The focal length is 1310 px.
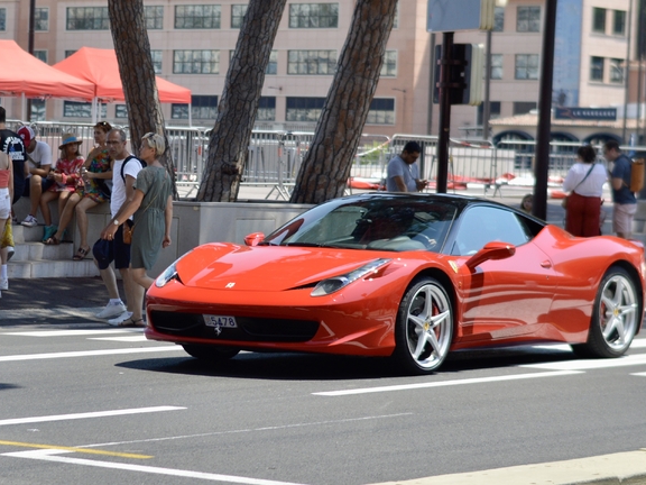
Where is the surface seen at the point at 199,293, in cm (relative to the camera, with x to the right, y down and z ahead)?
(-83, 34, 873)

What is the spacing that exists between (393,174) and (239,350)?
7450 millimetres

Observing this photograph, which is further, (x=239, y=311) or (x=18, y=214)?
(x=18, y=214)

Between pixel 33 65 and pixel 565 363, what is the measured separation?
23248 mm

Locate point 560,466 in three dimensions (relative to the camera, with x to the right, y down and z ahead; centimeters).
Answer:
(105, 99, 576)

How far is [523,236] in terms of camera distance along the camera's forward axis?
10.2 metres

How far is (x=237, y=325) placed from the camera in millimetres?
8531

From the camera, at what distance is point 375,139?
32689mm

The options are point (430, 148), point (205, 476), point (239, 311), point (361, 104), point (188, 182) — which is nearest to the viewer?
point (205, 476)

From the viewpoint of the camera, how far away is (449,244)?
30.8ft

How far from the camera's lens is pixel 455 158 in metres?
31.9

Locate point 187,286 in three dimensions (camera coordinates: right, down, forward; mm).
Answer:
(-919, 301, 8874)

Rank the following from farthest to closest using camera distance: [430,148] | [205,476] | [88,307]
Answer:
[430,148], [88,307], [205,476]

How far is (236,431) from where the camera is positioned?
6695mm

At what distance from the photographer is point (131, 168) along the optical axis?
482 inches

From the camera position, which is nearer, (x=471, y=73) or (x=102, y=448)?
(x=102, y=448)

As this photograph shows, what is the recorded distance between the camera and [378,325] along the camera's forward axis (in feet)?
28.0

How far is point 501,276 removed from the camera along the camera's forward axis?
9564 mm

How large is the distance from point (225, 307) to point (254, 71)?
9.26 m

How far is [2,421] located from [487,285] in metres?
3.90

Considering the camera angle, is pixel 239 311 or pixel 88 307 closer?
pixel 239 311

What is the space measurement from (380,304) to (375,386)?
0.53 m

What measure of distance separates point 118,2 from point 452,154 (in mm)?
16581
